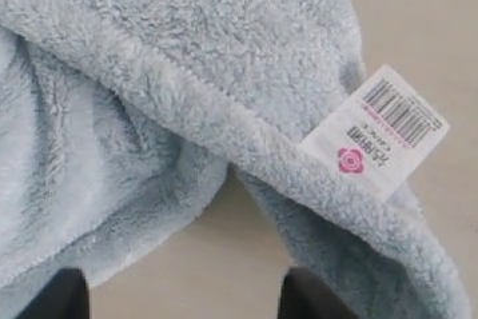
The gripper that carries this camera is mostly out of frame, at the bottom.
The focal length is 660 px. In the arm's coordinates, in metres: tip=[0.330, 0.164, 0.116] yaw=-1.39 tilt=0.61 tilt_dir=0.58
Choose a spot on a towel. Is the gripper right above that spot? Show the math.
Towel: at (112, 39)
Where the gripper would land: (265, 300)
Error right in the image ≈ -0.038 m
Error up in the image ≈ 0.076 m
Image right, in the arm's axes = (cos(yaw), sin(yaw)) = (cos(-1.39), sin(-1.39)) = (0.180, -0.984)
Image up, in the arm's axes = (-sin(yaw), cos(yaw)) = (0.984, 0.180)
Move = error right * image right + error up * image up = -0.038 * (0.180, -0.984) + 0.076 * (0.984, 0.180) = (0.068, 0.051) m
New position = tip + move = (0.330, 0.164) + (0.068, 0.051) = (0.398, 0.215) m
Distance to move = sqrt(0.068^2 + 0.051^2) = 0.085 m
Lined up (within 0.02 m)? 0.085 >= 0.02, so no
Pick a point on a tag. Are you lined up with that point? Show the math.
Tag: at (385, 130)
Where the gripper would land: (265, 300)
Error right in the image ≈ 0.040 m
Error up in the image ≈ 0.053 m
Image right, in the arm's axes = (cos(yaw), sin(yaw)) = (cos(-1.39), sin(-1.39)) = (0.180, -0.984)
Image up, in the arm's axes = (-sin(yaw), cos(yaw)) = (0.984, 0.180)
Move = error right * image right + error up * image up = 0.040 * (0.180, -0.984) + 0.053 * (0.984, 0.180) = (0.059, -0.030) m
New position = tip + move = (0.330, 0.164) + (0.059, -0.030) = (0.389, 0.134) m
Distance to move = sqrt(0.059^2 + (-0.030)^2) = 0.066 m
Lined up (within 0.02 m)? 0.066 >= 0.02, so no
